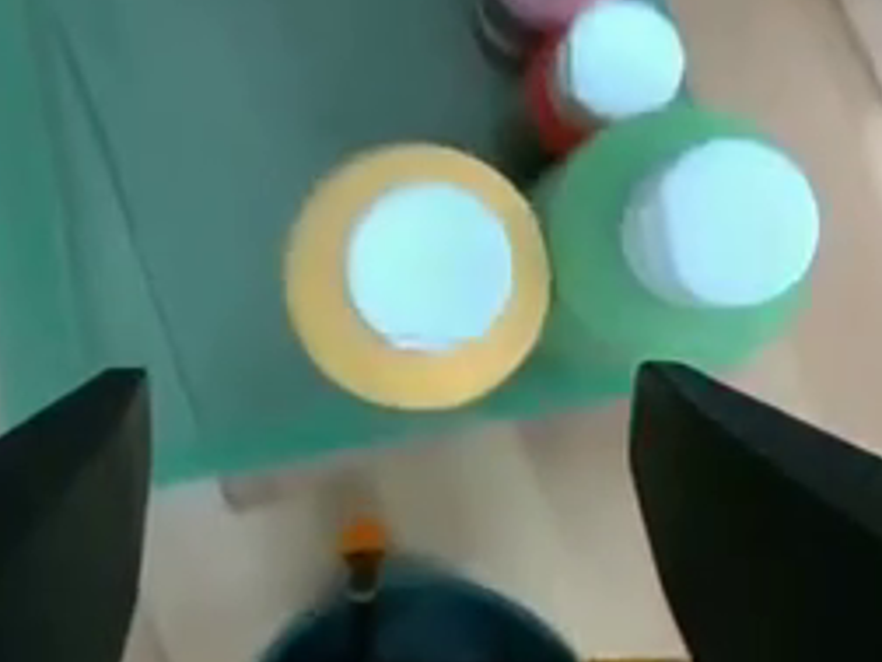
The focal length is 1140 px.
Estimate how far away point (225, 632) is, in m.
0.34
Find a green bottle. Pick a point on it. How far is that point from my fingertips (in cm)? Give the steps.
Where the fingertips would meet: pixel (419, 420), depth ≈ 10.9 cm
Green bottle: pixel (677, 204), depth ≈ 18.2 cm
Ahead = object depth - fingertip depth = 18.2 - 10.9 = 7.3 cm
Right of the fingertips ≈ 4.8 cm
Down from the fingertips ≈ -2.2 cm
Straight-line distance = √(ahead² + right² + down²) = √(7.3² + 4.8² + (-2.2)²) = 9.0 cm
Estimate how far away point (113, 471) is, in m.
0.09
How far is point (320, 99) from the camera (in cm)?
35.3
